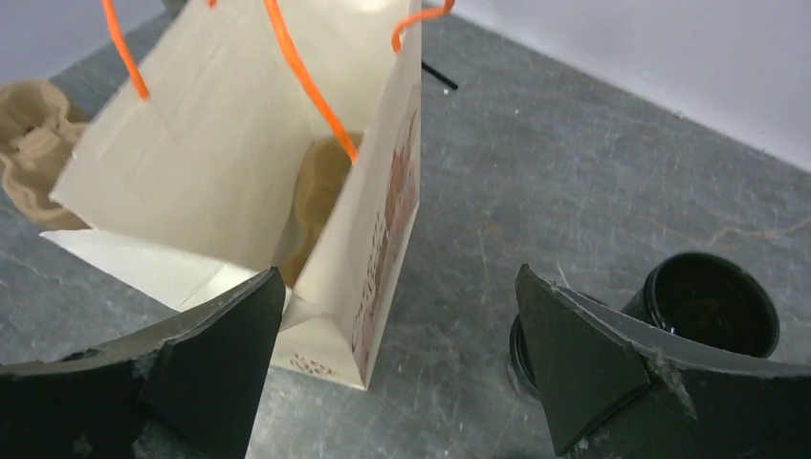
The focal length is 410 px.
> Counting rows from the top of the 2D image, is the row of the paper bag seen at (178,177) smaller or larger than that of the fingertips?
The row number is smaller for the paper bag seen at (178,177).
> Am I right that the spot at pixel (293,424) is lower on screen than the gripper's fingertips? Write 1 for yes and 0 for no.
1.
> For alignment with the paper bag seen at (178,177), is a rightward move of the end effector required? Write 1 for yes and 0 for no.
0
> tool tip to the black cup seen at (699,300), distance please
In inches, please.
It's 13.1 inches.
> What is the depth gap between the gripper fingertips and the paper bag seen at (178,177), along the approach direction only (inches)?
3.9 inches.
